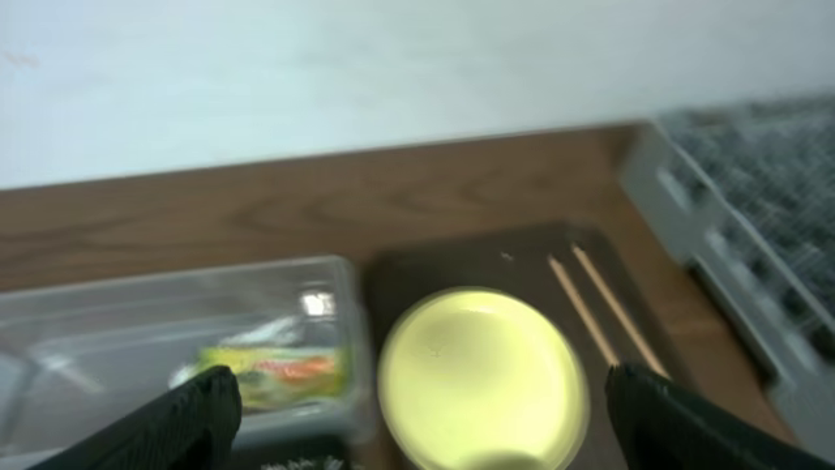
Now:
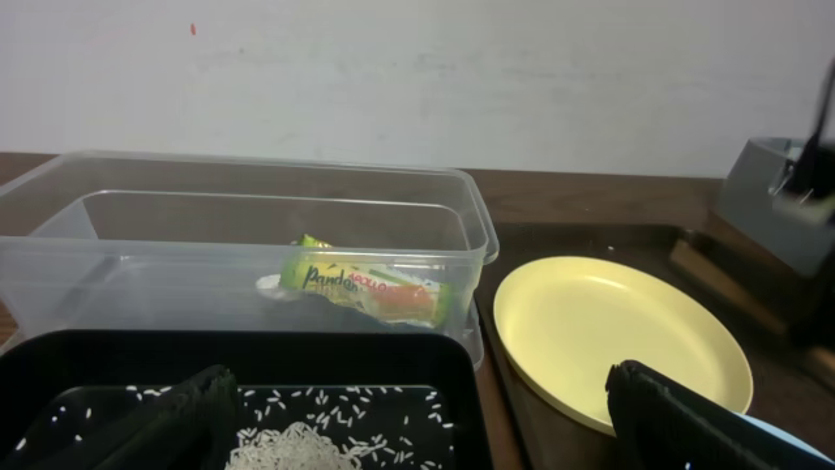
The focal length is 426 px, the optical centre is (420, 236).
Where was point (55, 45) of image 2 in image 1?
out of view
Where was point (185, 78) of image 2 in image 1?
[39, 111]
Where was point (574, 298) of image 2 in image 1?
[461, 335]
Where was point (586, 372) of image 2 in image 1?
[459, 422]
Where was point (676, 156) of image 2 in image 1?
[594, 109]
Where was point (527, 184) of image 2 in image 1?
[439, 166]
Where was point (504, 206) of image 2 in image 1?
[410, 205]
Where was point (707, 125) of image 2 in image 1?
[627, 78]
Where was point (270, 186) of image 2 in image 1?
[160, 293]
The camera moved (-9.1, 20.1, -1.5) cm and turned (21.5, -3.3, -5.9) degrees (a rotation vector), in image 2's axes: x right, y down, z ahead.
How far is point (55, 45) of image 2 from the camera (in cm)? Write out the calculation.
In image 1: out of view, so can't triangulate
Estimated depth ≈ 49.1 cm
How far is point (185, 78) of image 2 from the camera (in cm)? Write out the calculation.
In image 1: (39, 111)
Lens distortion: small
With the camera's turn undone = (39, 111) rotated by (-21.5, 3.3, 5.9) degrees = (104, 243)
Shift in y = 243 - 78 = 165 px
Pixels from centre = 243 - 236 = 7 px
Depth = (focal length * move down - pixels from centre * move ahead) / shift = (426 * 20.1 - 7 * (-1.5)) / 165 = (8562.6 - (-10.5)) / 165 = 8573.1 / 165 = 52.0 cm
